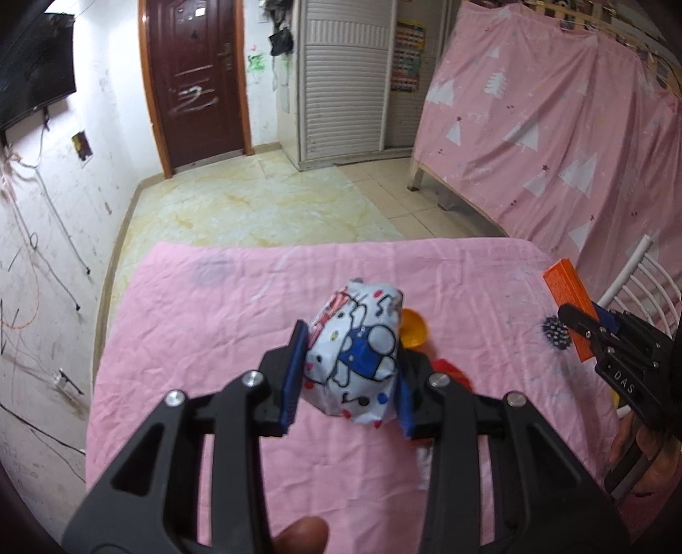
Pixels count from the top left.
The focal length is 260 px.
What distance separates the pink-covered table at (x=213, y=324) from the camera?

8.8 in

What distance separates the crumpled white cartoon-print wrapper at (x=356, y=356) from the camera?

3.6 in

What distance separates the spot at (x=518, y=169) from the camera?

42.3 in

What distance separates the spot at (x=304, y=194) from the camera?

69.3 in

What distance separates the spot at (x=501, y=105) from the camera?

40.0 in

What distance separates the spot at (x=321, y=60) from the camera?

54.6 in

